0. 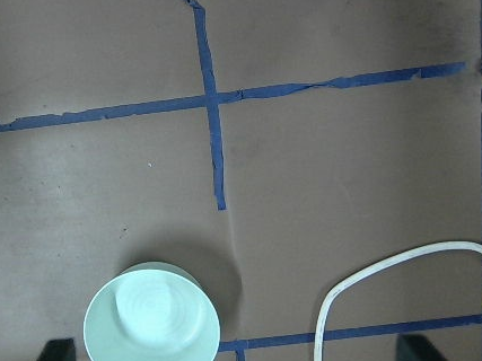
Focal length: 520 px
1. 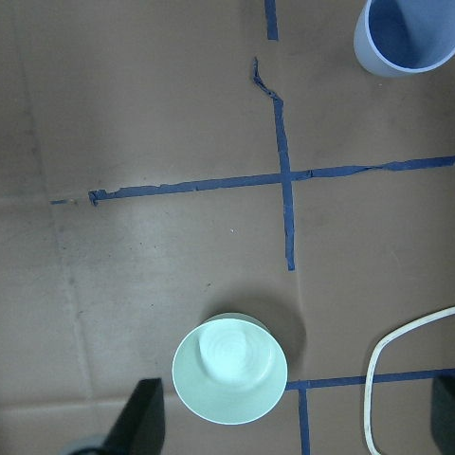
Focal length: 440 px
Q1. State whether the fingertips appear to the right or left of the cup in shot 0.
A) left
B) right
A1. B)

